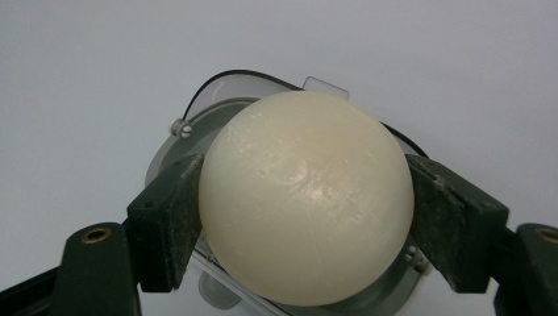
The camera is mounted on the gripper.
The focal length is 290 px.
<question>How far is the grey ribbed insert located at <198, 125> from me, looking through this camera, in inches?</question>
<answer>Roughly 5.7 in</answer>
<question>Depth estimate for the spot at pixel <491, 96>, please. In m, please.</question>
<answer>Roughly 0.176 m</answer>
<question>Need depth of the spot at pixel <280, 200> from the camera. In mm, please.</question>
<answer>Roughly 76 mm</answer>
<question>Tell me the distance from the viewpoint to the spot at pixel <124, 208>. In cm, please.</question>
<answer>Roughly 18.6 cm</answer>
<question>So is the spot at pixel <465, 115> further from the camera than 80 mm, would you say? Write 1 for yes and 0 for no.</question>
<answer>1</answer>
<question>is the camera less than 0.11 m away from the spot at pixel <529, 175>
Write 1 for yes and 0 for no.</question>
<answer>0</answer>
